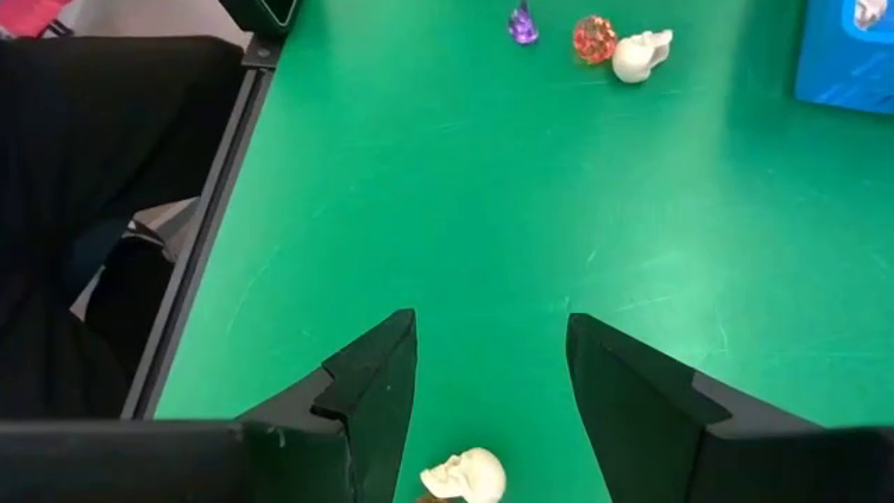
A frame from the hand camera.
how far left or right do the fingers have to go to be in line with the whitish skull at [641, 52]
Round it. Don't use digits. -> Right nine centimetres.
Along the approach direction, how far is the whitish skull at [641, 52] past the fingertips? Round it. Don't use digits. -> Fifteen centimetres.
